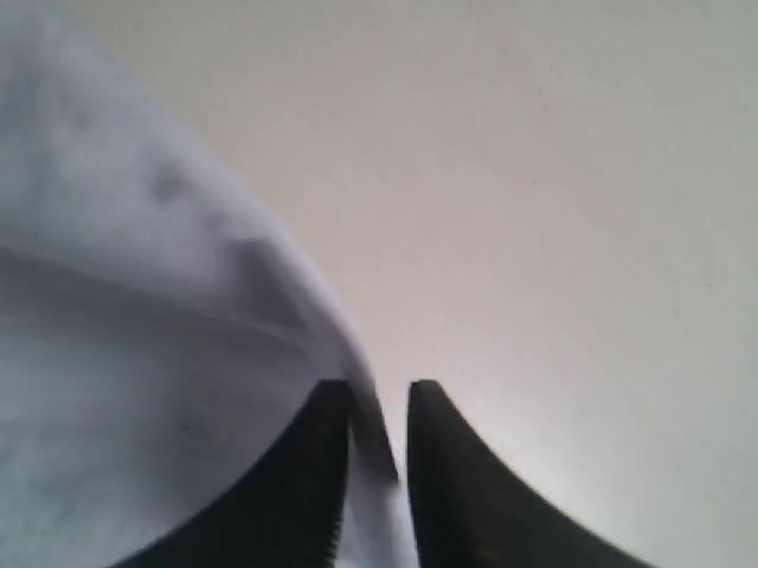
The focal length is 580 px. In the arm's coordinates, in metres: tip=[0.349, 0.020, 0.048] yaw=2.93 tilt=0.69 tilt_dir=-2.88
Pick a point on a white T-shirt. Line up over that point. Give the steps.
White T-shirt: at (130, 354)
Spot straight below the gripper: (227, 349)
Gap right in the picture ≈ -0.027 m
Gap up in the picture ≈ 0.002 m
Picture right, in the arm's axes = (cos(yaw), sin(yaw)) = (cos(2.93), sin(2.93)) = (-0.978, 0.210)
Picture up, in the arm's axes = (-sin(yaw), cos(yaw)) = (-0.210, -0.978)
Move = gap right · picture right + gap up · picture up = -0.027 · (-0.978, 0.210) + 0.002 · (-0.210, -0.978) = (0.026, -0.008) m
Target = tip + move = (0.349, 0.020) + (0.026, -0.008) = (0.375, 0.012) m
Distance to move = √(0.026² + (-0.008)²) = 0.027 m
Lined up before moving (within 0.02 m)? 0.027 ≥ 0.02, so no
